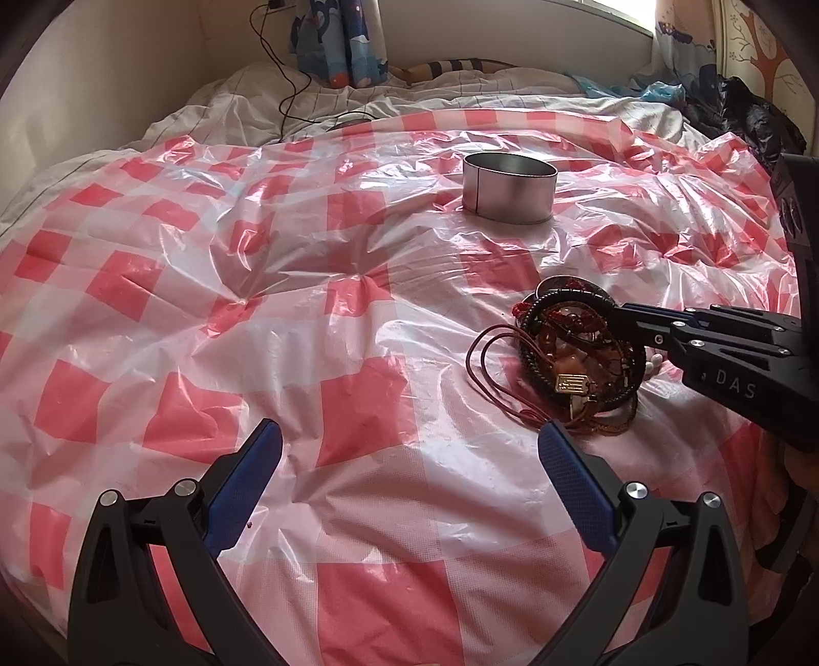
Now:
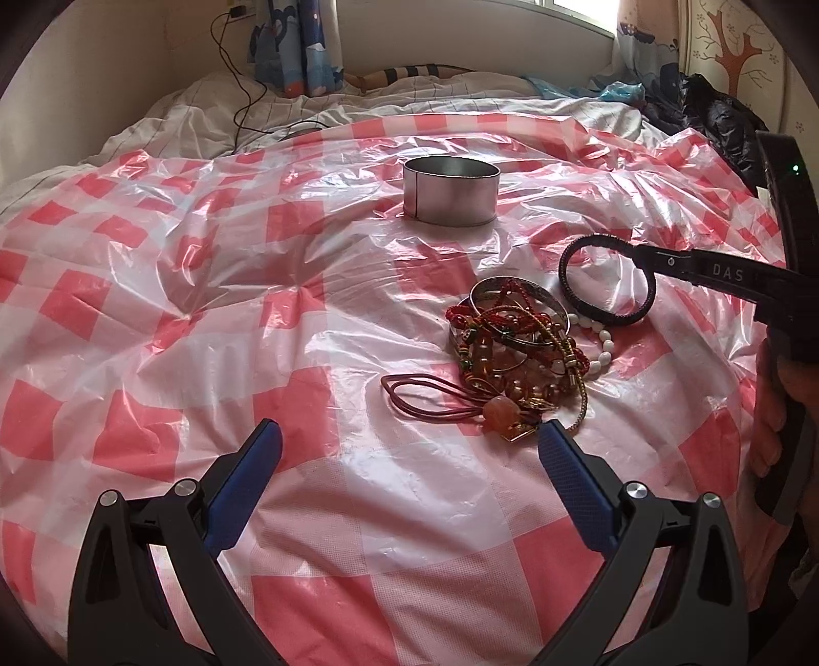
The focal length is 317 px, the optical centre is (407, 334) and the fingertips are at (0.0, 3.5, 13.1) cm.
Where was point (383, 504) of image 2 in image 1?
[460, 491]
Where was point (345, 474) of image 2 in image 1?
[423, 461]
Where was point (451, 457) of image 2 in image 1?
[522, 447]
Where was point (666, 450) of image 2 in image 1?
[707, 450]
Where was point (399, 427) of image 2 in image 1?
[474, 417]
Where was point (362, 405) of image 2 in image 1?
[438, 395]
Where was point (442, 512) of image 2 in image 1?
[515, 499]
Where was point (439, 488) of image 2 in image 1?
[513, 477]
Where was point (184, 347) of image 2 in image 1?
[243, 331]
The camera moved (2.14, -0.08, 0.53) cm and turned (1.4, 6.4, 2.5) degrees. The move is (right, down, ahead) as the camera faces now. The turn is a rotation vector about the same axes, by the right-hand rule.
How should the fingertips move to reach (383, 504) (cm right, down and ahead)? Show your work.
Match in image 1: (460, 491)
Lens distortion: too large to triangulate
Depth ≈ 11.5 cm
Right of the camera ≈ -1.0 cm
Down from the camera ≈ 6.9 cm
From the fingertips = (right, down, depth) − fingertips = (-1.0, 6.9, 11.5) − (0.0, 3.5, 13.1) = (-1.0, 3.4, -1.6) cm
Would closing now pinch that exact spot? no
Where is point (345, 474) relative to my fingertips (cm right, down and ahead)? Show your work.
Match in image 1: (423, 461)
Lens distortion: too large to triangulate
Depth ≈ 12.4 cm
Right of the camera ≈ -2.7 cm
Down from the camera ≈ 6.0 cm
From the fingertips = (right, down, depth) − fingertips = (-2.7, 6.0, 12.4) − (0.0, 3.5, 13.1) = (-2.7, 2.5, -0.7) cm
Would closing now pinch that exact spot? no
